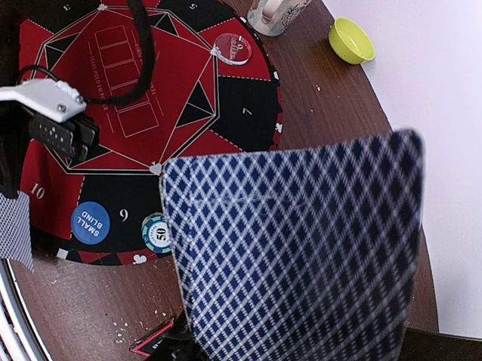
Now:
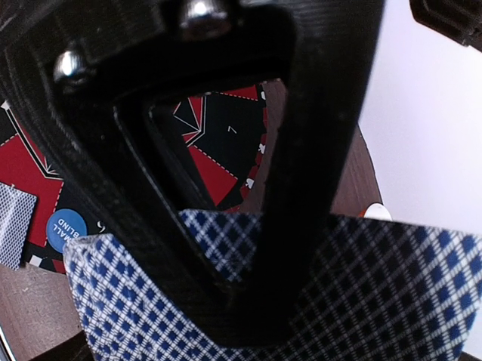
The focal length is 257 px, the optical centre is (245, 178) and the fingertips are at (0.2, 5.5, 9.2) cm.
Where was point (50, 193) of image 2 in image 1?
[72, 188]
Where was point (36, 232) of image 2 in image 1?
[61, 226]
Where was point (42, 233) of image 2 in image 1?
[67, 227]
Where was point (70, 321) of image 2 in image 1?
[98, 309]
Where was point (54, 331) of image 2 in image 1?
[83, 320]
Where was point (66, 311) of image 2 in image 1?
[94, 300]
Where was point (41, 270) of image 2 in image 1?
[68, 262]
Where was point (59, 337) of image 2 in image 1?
[88, 325]
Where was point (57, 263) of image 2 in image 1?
[82, 254]
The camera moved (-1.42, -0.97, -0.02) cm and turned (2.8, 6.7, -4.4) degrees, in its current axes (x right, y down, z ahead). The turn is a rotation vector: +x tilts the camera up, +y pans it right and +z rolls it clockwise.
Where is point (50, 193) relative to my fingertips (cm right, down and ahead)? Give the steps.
In image 1: (72, 188)
Lens distortion: too large to triangulate
Depth by eye ≈ 22.6 cm
Right of the camera ≈ -21.5 cm
Down from the camera ≈ 1.7 cm
Offset = (right, down, depth) − fingertips = (-21.5, 1.7, 22.6) − (0.2, 5.5, 9.2) = (-21.7, -3.8, 13.4) cm
Would the fingertips close on that exact spot? no
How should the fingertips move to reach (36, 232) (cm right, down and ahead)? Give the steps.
In image 1: (61, 226)
Lens distortion: too large to triangulate
Depth by eye ≈ 20.9 cm
Right of the camera ≈ -22.5 cm
Down from the camera ≈ 5.8 cm
Offset = (right, down, depth) − fingertips = (-22.5, 5.8, 20.9) − (0.2, 5.5, 9.2) = (-22.7, 0.3, 11.7) cm
Would the fingertips close on that exact spot? no
